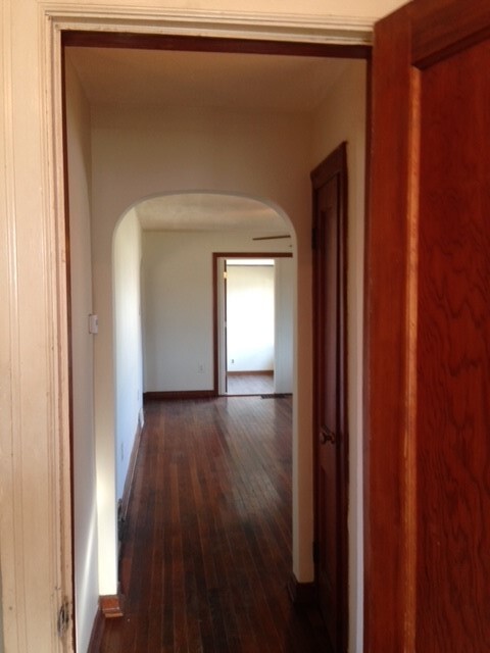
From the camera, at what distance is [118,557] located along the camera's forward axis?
2895 mm

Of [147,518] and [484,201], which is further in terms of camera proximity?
[147,518]

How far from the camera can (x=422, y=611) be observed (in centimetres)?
95

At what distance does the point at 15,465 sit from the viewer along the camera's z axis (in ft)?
3.19

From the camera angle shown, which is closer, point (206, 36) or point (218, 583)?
point (206, 36)

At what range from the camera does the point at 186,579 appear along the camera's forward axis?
2.90 m

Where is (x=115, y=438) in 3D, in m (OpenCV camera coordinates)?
(-0.68, 0.59, 2.64)

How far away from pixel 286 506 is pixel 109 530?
67.8 inches

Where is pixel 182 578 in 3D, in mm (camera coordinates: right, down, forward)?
(-366, 1466, 2906)

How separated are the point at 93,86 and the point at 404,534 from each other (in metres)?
2.05

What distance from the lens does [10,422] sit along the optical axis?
3.17 ft

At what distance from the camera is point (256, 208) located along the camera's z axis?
533 centimetres

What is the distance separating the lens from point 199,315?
7.43 meters

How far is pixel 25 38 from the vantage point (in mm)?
938

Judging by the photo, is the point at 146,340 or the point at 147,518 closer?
the point at 147,518

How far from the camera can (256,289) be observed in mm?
10398

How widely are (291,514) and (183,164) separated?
2599mm

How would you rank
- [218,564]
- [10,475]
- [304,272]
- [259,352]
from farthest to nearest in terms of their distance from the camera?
[259,352] → [218,564] → [304,272] → [10,475]

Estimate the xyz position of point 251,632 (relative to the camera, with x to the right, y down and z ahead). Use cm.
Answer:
(3, 150, 245)

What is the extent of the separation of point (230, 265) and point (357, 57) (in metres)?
8.98

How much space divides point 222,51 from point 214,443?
15.5 feet

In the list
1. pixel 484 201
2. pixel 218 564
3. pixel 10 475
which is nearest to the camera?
pixel 484 201

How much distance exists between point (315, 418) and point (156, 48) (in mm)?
1863
